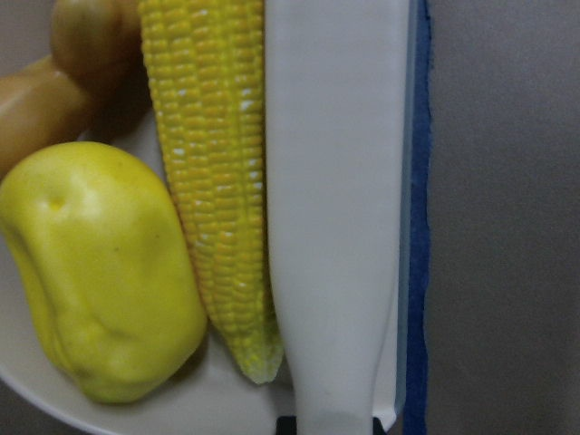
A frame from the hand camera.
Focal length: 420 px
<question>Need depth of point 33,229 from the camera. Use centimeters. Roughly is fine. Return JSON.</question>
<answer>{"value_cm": 13}</answer>
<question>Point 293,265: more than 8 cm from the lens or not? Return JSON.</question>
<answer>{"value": true}</answer>
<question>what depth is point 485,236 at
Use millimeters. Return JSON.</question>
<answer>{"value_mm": 173}</answer>
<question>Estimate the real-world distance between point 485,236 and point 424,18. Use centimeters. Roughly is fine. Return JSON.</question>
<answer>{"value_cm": 10}</answer>
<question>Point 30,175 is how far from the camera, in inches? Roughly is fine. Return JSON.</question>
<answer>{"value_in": 5}</answer>
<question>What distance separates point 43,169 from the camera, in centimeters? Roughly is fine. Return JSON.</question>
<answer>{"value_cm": 13}</answer>
